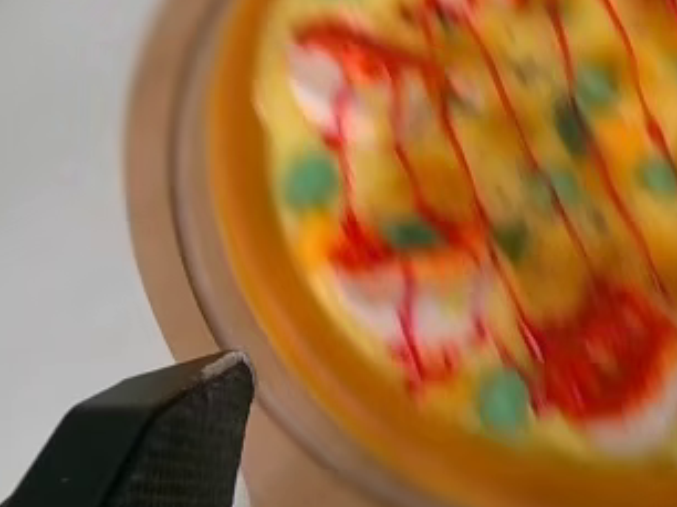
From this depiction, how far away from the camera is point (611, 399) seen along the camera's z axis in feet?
0.497

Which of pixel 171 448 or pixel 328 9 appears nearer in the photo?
pixel 171 448

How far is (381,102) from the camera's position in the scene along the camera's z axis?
0.172 metres

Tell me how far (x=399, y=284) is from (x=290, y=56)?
51mm

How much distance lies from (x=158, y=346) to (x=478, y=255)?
2.82 inches

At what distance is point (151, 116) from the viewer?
20.4 cm

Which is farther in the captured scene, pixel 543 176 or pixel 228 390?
pixel 543 176

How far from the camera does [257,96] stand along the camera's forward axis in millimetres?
173

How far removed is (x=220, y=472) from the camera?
0.308ft

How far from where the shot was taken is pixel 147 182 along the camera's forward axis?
19.8cm

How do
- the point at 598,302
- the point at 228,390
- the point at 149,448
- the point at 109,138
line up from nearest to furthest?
the point at 149,448
the point at 228,390
the point at 598,302
the point at 109,138

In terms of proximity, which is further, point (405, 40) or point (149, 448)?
point (405, 40)

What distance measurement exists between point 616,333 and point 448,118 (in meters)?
0.053

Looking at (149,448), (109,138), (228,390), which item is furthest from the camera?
(109,138)

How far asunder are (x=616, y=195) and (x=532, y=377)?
0.042 m

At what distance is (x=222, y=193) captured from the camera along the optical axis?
0.167m

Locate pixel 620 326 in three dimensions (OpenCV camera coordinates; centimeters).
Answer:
(5.3, 1.4, 15.7)

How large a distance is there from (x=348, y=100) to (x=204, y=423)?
0.315ft

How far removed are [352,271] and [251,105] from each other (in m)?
0.038

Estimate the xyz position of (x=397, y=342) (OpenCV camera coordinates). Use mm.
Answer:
(11, 16, 156)

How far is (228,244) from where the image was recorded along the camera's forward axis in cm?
16.5

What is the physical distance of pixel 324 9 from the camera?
0.179m

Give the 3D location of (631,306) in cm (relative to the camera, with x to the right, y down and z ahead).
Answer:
(5.5, 1.0, 15.8)
